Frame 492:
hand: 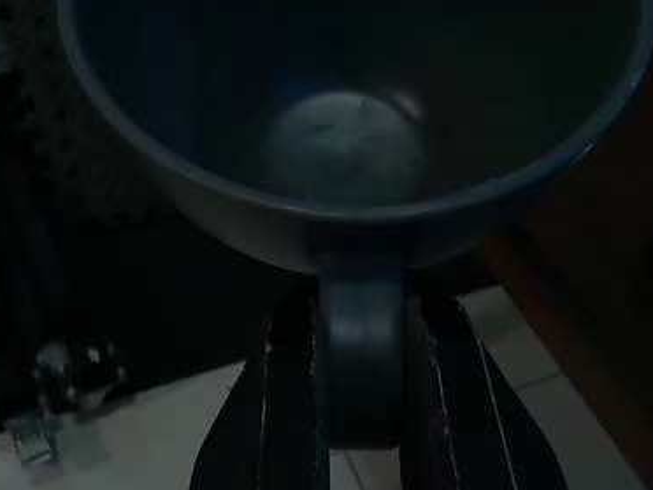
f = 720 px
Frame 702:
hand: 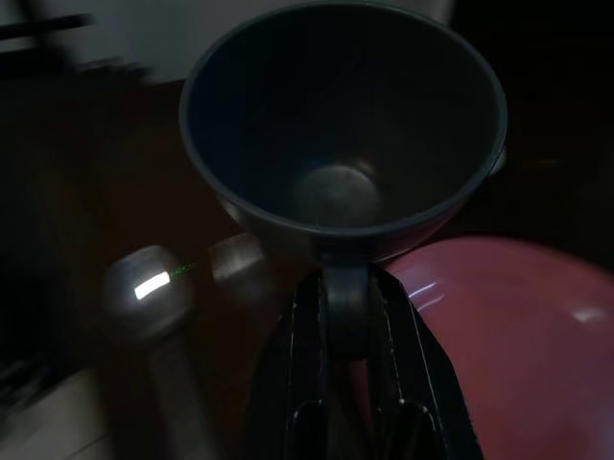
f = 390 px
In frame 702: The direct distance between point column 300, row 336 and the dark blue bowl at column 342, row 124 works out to 10 cm.
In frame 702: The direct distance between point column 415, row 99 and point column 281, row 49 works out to 5 cm.
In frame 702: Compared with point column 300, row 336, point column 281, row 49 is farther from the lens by 4 cm.
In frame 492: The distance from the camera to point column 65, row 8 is 10 cm.
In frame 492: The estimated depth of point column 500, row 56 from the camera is 14 cm.
